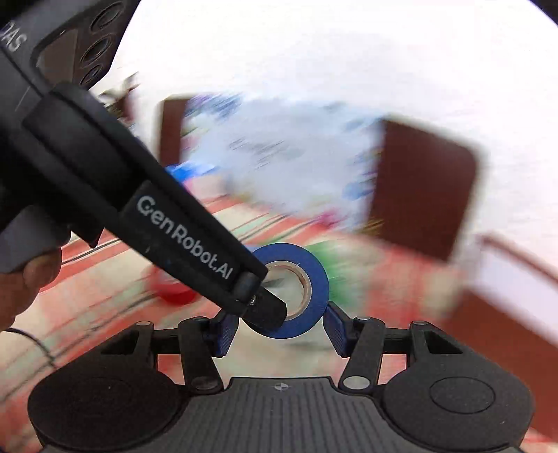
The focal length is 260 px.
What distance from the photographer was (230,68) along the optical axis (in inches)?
19.69

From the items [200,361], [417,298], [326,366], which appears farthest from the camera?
[417,298]

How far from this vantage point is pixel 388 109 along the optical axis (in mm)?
396

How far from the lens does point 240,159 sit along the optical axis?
0.55 meters

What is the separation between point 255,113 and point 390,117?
27.8cm

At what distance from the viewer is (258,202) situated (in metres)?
0.57

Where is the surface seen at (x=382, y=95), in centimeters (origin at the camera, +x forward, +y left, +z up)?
(39.3, -17.8, 27.4)

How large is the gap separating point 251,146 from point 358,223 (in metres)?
0.28

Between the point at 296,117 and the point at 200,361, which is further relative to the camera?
the point at 296,117

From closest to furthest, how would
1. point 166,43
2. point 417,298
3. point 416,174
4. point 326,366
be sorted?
point 326,366 < point 417,298 < point 416,174 < point 166,43

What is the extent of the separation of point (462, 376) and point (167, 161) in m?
0.77

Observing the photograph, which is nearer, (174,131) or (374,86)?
(374,86)

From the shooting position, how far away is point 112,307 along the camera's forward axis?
237mm

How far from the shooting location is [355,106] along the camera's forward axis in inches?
16.69

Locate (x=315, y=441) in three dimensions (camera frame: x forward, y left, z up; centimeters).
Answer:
(3.9, -0.6, -3.7)

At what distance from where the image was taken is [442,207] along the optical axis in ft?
1.36

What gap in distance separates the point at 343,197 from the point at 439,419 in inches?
18.73

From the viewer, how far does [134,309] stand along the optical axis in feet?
0.80

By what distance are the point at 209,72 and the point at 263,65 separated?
0.16 metres

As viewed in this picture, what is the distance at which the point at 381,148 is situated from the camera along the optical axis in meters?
0.43

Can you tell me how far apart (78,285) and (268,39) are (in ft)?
1.93

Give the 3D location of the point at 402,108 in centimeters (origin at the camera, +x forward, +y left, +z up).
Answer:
(38.3, -21.1, 24.5)

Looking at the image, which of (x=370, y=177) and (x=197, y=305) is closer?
(x=197, y=305)
